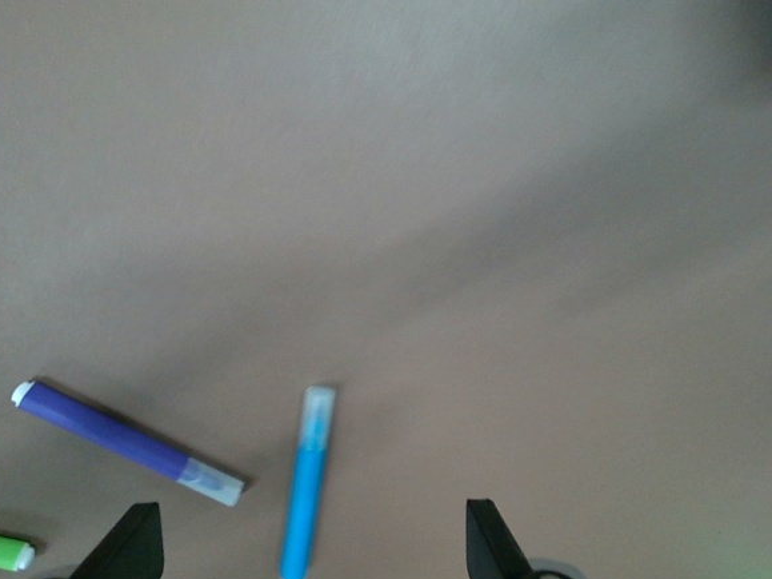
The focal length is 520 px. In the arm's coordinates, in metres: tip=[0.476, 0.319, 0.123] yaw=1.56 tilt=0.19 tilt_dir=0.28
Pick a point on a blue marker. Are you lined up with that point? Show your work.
Blue marker: at (316, 414)
Spot straight below the gripper: (313, 362)
Gap right in the picture ~ 0.000 m
Gap up in the picture ~ -0.028 m
Picture right, in the arm's axes = (cos(yaw), sin(yaw)) = (cos(1.56), sin(1.56)) = (0.011, 1.000)
Picture up, in the arm's axes = (-sin(yaw), cos(yaw)) = (-1.000, 0.011)
Move = gap right * picture right + gap up * picture up = 0.000 * (0.011, 1.000) + (-0.028) * (-1.000, 0.011) = (0.028, 0.000) m
Target = tip + move = (0.476, 0.319) + (0.028, 0.000) = (0.504, 0.319) m
Length of the move = sqrt(0.028**2 + 0.000**2) = 0.028 m
Lined up (within 0.02 m)? 0.028 >= 0.02, so no
